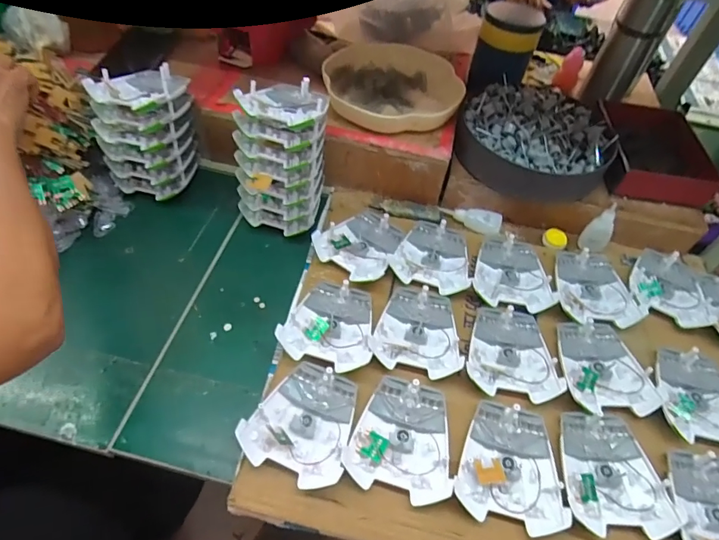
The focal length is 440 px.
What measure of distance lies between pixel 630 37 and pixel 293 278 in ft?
1.873

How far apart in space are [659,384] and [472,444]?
0.219 m

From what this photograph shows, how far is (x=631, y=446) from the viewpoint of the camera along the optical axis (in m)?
0.437

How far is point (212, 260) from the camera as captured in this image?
561 mm

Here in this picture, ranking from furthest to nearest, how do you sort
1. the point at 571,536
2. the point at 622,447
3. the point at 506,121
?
the point at 506,121
the point at 622,447
the point at 571,536

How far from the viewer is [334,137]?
592mm

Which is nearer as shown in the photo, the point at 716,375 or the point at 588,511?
the point at 588,511

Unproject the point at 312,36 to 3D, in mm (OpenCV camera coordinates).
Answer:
(-74, -369, 700)

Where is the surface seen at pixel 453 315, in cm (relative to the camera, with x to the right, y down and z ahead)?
(11.1, 5.3, 52.2)

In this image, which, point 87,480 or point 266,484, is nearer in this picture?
point 266,484

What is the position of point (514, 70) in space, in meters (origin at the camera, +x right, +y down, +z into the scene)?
(0.244, -0.313, 0.694)

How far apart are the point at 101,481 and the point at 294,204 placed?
0.397m

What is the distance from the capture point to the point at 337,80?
663 millimetres

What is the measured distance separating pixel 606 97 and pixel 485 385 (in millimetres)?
499

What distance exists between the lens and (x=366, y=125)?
60.2cm

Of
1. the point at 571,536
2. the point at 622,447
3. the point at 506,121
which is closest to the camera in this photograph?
the point at 571,536

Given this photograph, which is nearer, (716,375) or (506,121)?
(716,375)

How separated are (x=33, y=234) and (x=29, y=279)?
0.166 ft

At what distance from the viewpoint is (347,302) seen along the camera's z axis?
20.41 inches

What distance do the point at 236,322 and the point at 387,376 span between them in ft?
0.612

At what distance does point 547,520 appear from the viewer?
1.291ft

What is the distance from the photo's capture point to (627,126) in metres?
0.662

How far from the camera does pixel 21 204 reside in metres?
0.380
